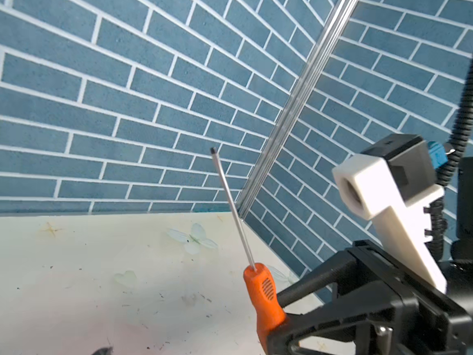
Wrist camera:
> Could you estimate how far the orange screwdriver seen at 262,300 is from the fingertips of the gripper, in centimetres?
The orange screwdriver seen at 262,300 lies roughly 7.0 centimetres from the fingertips.
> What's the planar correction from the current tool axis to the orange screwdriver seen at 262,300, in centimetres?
The alignment correction needed for the orange screwdriver seen at 262,300 in the gripper frame is 1.0 centimetres to the right and 3.8 centimetres down.
